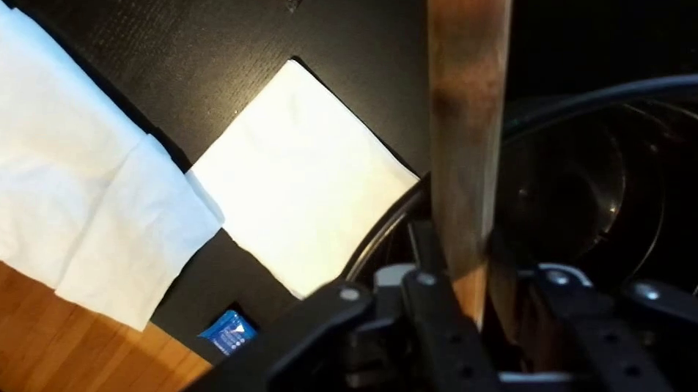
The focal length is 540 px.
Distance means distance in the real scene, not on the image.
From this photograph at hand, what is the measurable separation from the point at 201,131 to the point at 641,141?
1.200 ft

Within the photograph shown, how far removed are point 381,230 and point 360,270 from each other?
1.9cm

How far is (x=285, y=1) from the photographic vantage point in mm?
425

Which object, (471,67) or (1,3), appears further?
(1,3)

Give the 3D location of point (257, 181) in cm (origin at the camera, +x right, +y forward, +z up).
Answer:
(-8.2, 48.9, 1.3)

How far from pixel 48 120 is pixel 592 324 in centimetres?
48.2

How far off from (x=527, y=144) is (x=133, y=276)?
36.7 cm

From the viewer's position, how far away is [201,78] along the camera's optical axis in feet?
1.515

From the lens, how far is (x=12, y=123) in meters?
0.471

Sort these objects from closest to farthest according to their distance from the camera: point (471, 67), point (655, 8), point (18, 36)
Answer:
point (471, 67) < point (655, 8) < point (18, 36)

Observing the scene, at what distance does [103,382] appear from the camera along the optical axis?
162.7 cm

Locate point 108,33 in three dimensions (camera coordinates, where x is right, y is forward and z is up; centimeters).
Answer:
(-20.1, 45.7, 13.7)

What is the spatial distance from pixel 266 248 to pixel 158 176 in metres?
0.119

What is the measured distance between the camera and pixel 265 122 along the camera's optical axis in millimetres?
467

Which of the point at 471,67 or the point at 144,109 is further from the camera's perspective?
the point at 144,109

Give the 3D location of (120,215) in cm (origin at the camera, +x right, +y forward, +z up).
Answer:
(-19.8, 47.4, -1.7)

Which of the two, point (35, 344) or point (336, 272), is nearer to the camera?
point (336, 272)

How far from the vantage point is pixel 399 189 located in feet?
1.575

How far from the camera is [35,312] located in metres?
1.550

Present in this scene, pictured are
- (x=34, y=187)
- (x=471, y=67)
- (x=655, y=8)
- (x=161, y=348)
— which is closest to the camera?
(x=471, y=67)

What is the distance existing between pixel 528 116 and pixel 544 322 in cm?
8.2

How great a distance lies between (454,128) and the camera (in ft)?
0.466

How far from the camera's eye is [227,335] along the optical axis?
0.546 metres
